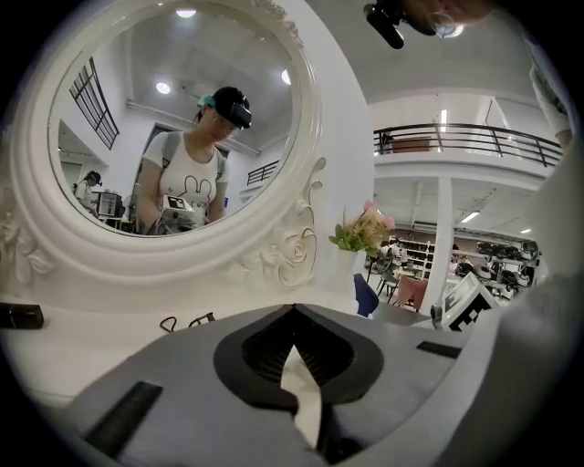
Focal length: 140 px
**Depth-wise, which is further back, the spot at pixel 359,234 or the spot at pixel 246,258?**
the spot at pixel 359,234

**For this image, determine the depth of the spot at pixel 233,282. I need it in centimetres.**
19.3 cm

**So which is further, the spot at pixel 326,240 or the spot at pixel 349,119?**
the spot at pixel 349,119

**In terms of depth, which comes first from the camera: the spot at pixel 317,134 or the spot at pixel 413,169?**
the spot at pixel 317,134

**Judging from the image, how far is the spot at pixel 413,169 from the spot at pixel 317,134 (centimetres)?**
303.0 cm

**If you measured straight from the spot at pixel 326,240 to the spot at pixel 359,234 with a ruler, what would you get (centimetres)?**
9.2 cm

